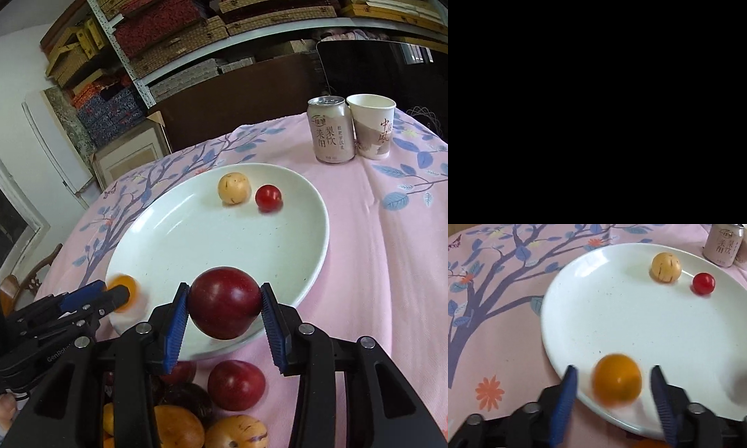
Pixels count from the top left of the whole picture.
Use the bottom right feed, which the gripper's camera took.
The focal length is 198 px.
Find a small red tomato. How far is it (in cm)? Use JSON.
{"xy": [703, 283], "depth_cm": 23.8}
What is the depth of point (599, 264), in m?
0.244
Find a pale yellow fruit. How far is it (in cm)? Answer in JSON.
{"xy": [666, 267], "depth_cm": 24.3}
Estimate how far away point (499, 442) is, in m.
0.061
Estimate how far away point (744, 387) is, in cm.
15.4
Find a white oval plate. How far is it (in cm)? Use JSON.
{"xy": [648, 319], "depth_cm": 21.2}
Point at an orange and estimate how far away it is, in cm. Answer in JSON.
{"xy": [617, 380], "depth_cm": 12.0}
